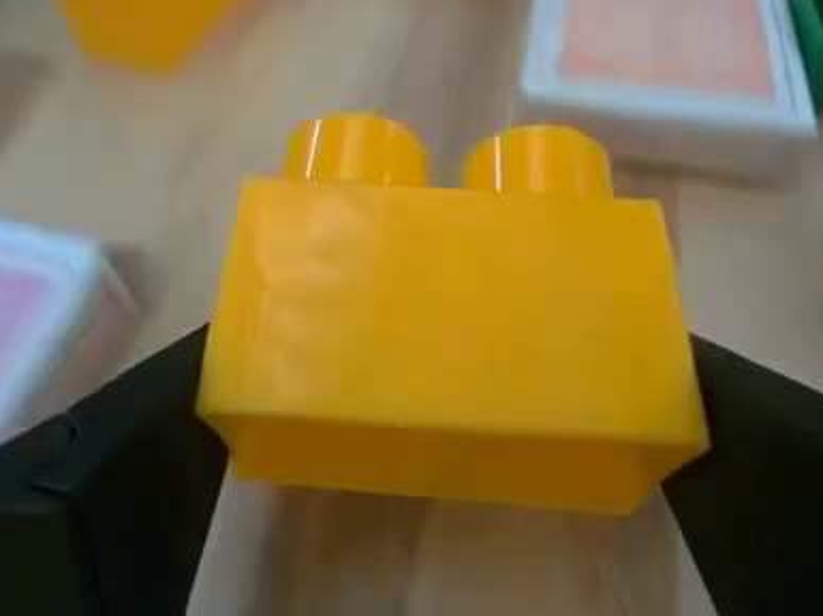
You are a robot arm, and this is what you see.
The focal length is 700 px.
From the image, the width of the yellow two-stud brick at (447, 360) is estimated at 2.3 inches.
